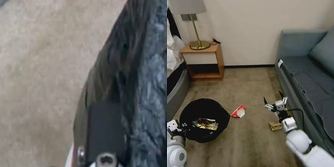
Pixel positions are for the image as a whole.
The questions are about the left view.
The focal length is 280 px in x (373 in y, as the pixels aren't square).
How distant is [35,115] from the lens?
19.67 inches

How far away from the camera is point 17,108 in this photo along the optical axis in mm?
502

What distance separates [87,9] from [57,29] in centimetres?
8.6

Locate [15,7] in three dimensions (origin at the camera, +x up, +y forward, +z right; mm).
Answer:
(123, 614, -146)

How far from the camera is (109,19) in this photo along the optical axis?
627 millimetres

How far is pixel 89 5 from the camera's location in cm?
64.1

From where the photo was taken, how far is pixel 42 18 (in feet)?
1.992

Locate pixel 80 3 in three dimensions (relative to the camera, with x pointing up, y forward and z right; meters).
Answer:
(0.137, 0.640, -0.006)

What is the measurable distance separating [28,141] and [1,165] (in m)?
0.051

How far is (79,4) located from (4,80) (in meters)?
0.220

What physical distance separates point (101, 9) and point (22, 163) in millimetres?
322

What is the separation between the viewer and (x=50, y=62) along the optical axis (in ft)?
1.824

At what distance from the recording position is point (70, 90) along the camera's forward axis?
1.741ft

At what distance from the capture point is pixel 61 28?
59.9cm

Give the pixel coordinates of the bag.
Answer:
(155,63)
